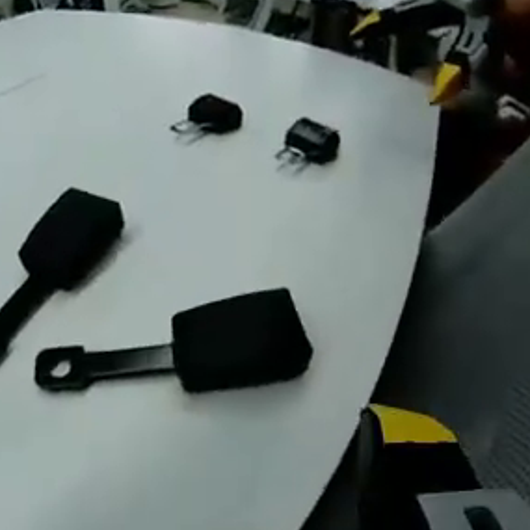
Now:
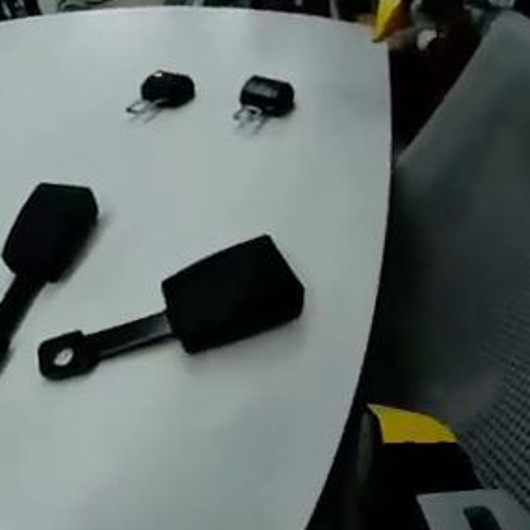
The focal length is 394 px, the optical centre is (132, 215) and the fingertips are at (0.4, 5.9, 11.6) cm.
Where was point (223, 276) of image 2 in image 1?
[235, 324]
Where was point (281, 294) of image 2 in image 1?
[288, 353]
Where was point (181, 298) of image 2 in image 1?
[189, 335]
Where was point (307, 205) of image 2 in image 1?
[332, 262]
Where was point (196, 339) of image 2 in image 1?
[195, 379]
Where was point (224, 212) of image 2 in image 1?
[249, 253]
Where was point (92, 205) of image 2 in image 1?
[118, 219]
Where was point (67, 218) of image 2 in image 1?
[91, 228]
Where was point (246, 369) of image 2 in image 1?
[242, 414]
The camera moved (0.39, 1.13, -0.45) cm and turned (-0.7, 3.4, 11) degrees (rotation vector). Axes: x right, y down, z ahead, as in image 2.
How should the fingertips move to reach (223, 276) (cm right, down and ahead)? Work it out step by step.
In image 1: (235, 324)
Lens distortion: too large to triangulate
Depth ≈ 22.1 cm
Right of the camera ≈ 5.3 cm
Down from the camera ≈ 3.5 cm
From the fingertips = (right, down, depth) - fingertips = (5.3, 3.5, 22.1) - (0.4, 5.9, 11.6) = (4.9, -2.4, 10.5) cm
Between the fingers? no
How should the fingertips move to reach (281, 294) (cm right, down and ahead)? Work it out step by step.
In image 1: (288, 353)
Lens distortion: too large to triangulate
Depth ≈ 21.0 cm
Right of the camera ≈ 8.5 cm
Down from the camera ≈ 4.5 cm
From the fingertips = (right, down, depth) - fingertips = (8.5, 4.5, 21.0) - (0.4, 5.9, 11.6) = (8.1, -1.4, 9.4) cm
Between the fingers? no
